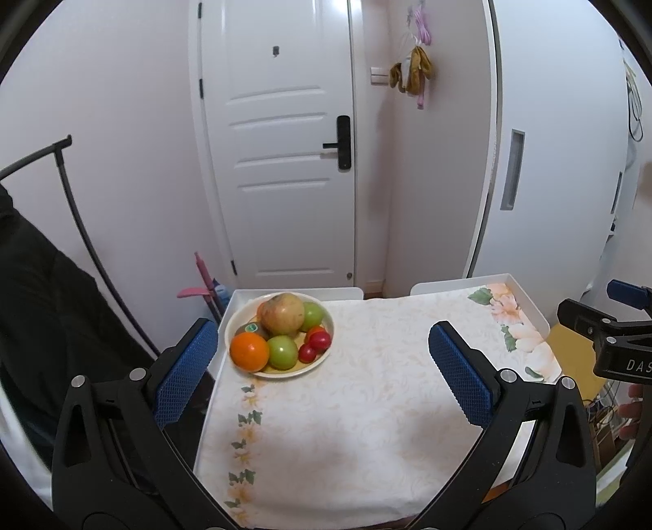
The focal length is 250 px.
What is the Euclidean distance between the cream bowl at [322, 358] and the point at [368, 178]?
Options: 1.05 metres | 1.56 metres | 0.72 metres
1.05 metres
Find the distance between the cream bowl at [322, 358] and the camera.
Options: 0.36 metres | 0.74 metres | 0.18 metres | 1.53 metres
0.36 metres
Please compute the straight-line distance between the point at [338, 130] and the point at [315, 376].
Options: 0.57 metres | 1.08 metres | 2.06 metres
1.08 metres
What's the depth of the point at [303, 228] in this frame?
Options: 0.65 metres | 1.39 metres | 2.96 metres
1.39 metres
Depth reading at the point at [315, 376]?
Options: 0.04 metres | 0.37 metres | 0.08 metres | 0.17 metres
0.37 metres
